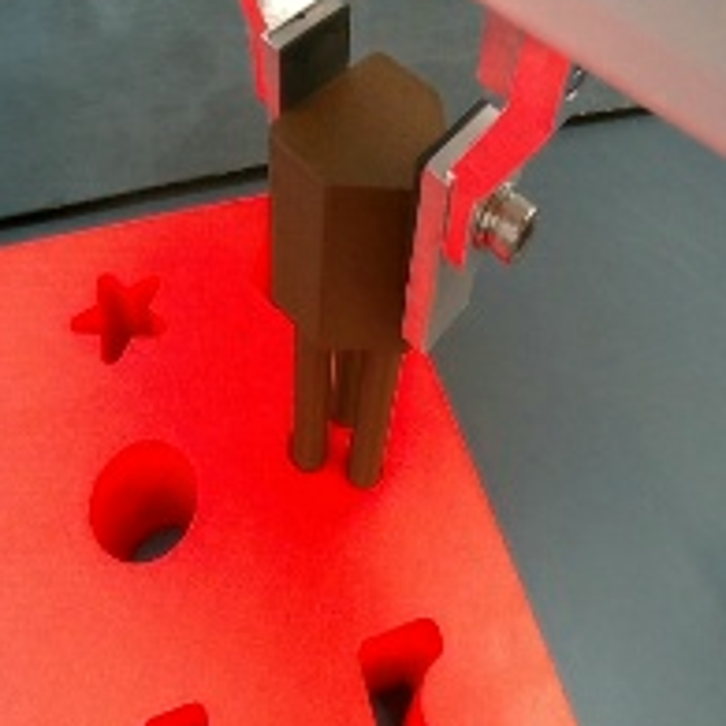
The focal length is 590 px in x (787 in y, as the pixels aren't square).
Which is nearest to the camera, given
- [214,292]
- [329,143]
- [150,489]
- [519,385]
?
[329,143]

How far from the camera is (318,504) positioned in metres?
0.196

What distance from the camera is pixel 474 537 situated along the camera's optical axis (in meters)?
0.197

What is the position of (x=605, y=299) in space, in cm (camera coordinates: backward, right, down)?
(-33.2, 13.4, -2.6)

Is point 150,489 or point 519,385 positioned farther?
point 519,385

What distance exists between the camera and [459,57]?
377mm

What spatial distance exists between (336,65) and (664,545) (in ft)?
0.711

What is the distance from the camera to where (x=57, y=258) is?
0.775 ft

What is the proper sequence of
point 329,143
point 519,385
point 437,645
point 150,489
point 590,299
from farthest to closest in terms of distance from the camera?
point 590,299 → point 519,385 → point 150,489 → point 437,645 → point 329,143

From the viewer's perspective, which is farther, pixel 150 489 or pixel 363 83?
pixel 150 489

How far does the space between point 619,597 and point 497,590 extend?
8.8cm

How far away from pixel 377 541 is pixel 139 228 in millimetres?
147

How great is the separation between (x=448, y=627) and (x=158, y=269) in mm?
155

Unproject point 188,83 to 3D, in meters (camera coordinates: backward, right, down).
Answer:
(-0.327, -0.100, -0.120)

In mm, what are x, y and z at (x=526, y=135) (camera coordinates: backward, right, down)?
(-96, 26, -28)

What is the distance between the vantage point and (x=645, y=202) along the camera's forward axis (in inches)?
14.93

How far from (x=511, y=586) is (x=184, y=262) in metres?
0.159

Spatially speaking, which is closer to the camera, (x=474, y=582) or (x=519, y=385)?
(x=474, y=582)

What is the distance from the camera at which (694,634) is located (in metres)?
0.243

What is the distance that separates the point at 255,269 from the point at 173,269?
0.034 metres

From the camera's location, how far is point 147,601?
0.570 ft

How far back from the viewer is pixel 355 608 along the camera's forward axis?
18.1cm

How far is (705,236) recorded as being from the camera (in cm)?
36.8
